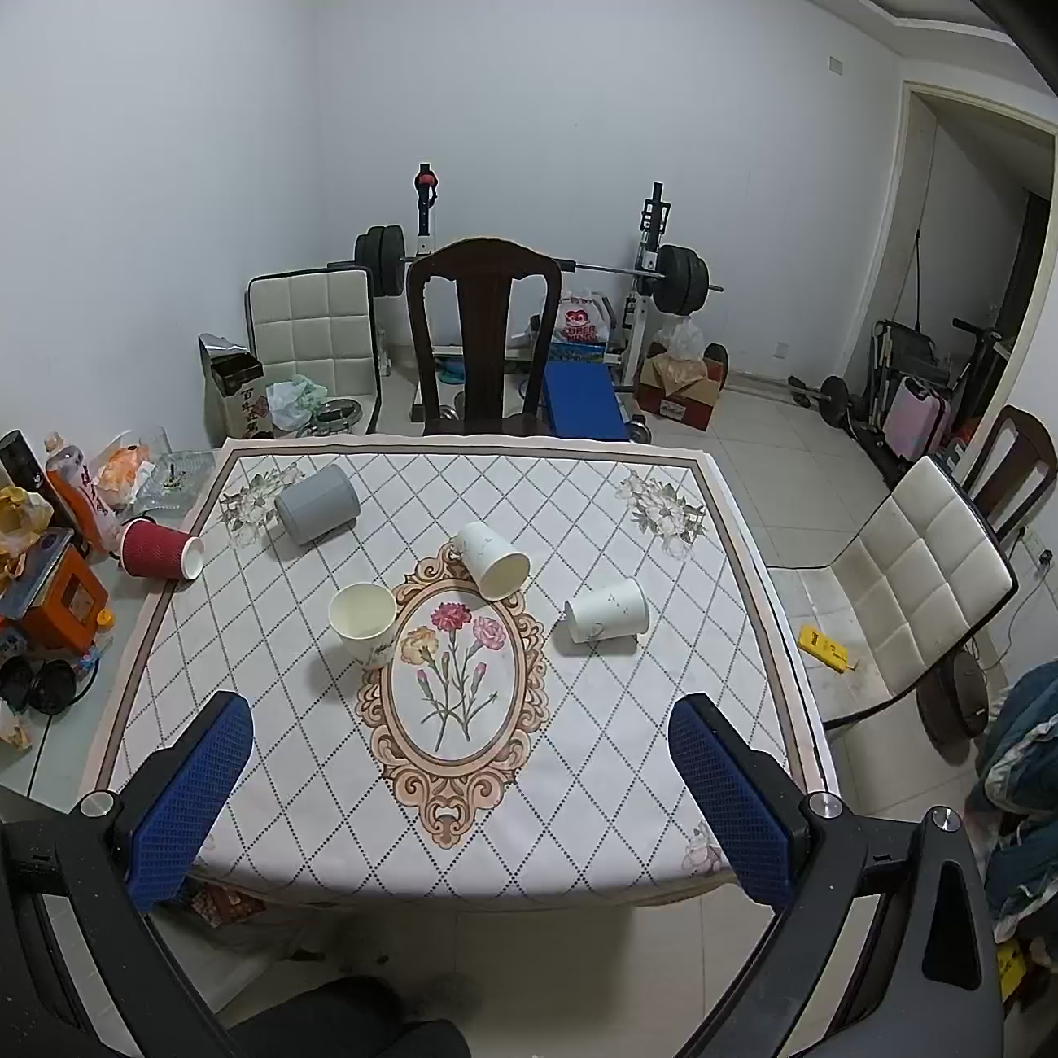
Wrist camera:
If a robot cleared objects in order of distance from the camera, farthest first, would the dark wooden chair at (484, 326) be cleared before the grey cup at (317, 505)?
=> yes
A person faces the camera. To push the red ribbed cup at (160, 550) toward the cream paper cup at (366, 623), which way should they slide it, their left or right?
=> left
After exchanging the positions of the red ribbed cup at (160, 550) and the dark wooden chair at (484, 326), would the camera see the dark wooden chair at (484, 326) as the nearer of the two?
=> yes
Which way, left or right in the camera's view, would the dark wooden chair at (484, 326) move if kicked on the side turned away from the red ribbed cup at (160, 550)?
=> left
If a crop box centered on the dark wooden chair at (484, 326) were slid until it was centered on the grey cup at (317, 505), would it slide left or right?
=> left
